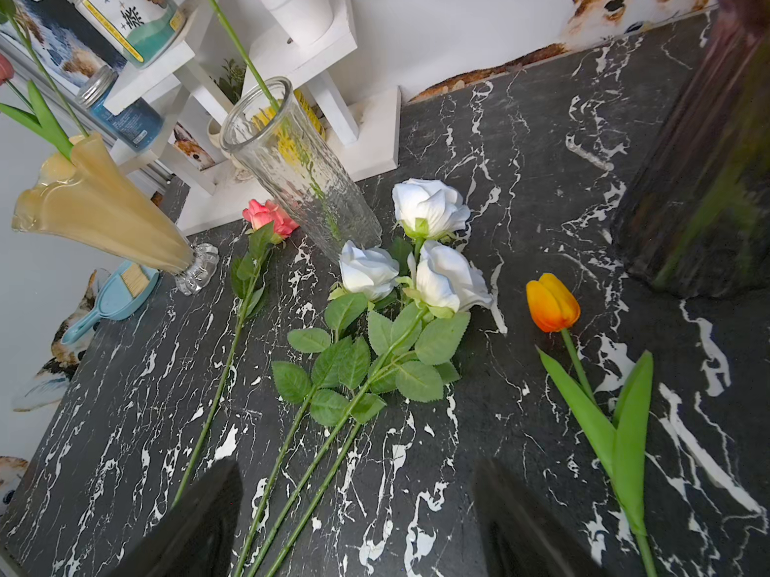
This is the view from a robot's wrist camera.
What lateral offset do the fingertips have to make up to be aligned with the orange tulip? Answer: 6.0 inches right
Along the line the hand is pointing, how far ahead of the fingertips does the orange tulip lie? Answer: Around 6.6 inches
